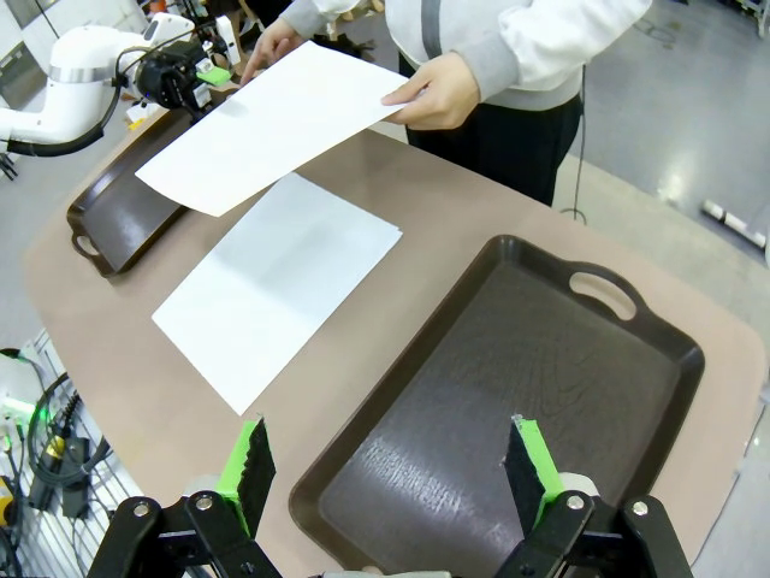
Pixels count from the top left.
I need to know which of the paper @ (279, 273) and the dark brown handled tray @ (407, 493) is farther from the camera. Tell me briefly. Probably the paper.
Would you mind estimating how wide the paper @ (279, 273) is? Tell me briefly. Something like 294 mm.
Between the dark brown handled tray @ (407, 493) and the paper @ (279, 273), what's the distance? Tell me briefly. Estimated: 309 mm.
